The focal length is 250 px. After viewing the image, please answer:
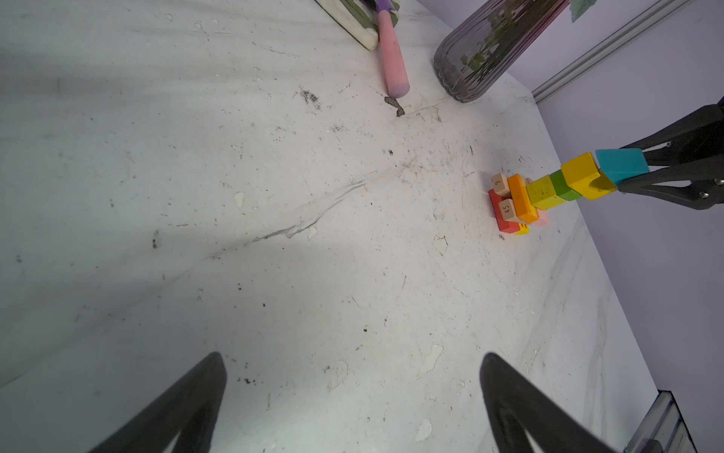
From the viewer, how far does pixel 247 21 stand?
231 millimetres

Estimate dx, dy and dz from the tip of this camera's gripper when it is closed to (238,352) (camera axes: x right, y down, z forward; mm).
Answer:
(-66, 18, 52)

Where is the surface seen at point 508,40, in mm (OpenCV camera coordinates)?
(216, -242, 360)

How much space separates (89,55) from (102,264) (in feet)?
0.40

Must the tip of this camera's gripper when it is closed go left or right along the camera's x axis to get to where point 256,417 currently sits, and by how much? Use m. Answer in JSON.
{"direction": "left", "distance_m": 0.054}

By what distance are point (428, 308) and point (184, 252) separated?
19.6 cm

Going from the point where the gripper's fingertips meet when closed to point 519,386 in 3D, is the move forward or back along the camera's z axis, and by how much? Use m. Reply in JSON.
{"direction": "back", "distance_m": 0.019}

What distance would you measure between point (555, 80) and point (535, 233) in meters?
0.54

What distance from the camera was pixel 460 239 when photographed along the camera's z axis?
0.30 meters

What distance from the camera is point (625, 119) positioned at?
599mm

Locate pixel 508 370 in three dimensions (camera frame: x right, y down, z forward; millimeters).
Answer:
(49, 44, 82)

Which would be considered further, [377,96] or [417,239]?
[377,96]

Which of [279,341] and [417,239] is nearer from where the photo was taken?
[279,341]

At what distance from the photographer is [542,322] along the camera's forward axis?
34.1cm

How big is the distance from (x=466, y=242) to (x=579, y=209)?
1.648ft

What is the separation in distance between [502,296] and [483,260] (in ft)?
0.15

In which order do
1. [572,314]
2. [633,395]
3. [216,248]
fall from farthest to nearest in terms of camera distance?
[633,395] → [572,314] → [216,248]

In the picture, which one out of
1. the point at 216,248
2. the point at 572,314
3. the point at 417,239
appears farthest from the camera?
the point at 572,314

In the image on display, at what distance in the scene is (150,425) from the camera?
63mm

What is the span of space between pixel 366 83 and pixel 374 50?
0.225ft

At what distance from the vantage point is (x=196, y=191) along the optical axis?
0.530 feet

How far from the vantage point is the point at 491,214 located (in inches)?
14.24

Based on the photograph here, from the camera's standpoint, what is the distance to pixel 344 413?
16.6cm

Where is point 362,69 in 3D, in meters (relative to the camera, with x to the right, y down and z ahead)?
(0.009, -0.170, 0.303)

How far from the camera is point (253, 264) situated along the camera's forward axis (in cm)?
16.5

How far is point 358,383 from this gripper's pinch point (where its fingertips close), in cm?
9.9

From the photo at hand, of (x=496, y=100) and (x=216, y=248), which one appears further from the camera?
(x=496, y=100)
